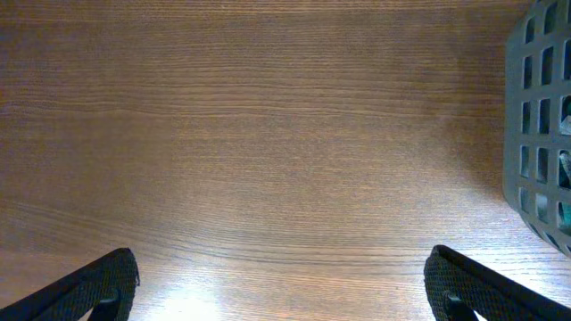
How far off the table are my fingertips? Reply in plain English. The fingertips are 22 cm off the table.
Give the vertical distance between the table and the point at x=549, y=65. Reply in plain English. The point at x=549, y=65 is 8 cm above the table.
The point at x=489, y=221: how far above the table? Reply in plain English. Measured up from the table, the point at x=489, y=221 is at 0 cm.
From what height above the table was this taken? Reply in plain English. The lens's height over the table is 31 cm.
